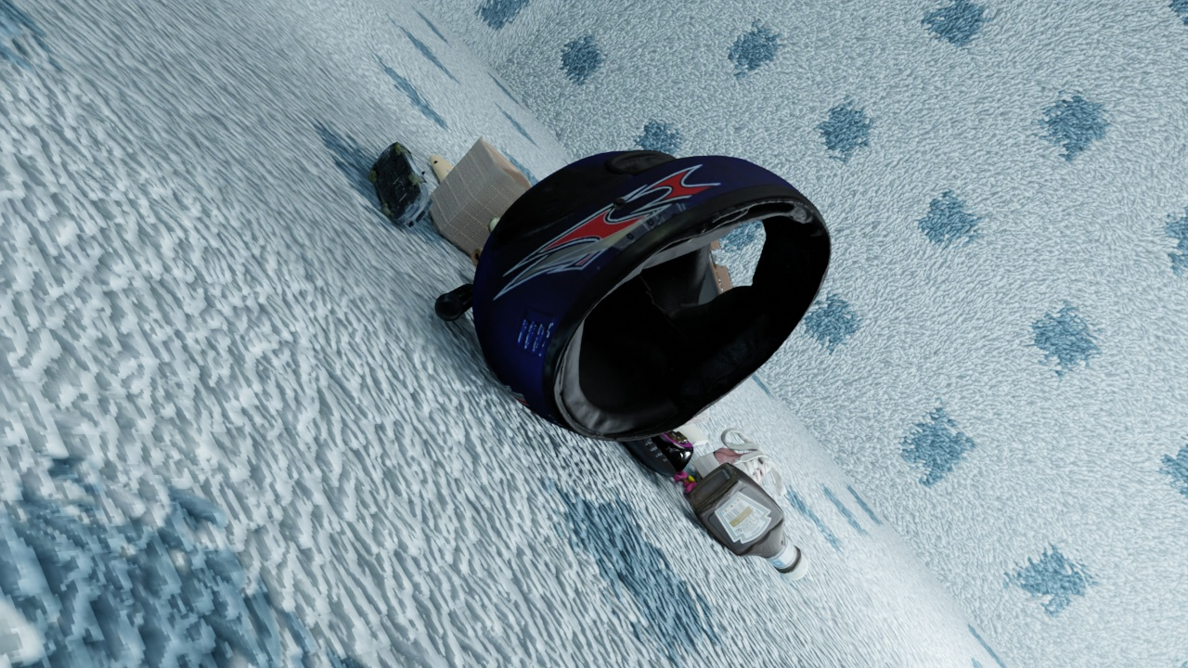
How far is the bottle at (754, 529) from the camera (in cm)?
101.1
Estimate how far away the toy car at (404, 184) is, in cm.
93.6
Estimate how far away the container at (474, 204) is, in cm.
105.3
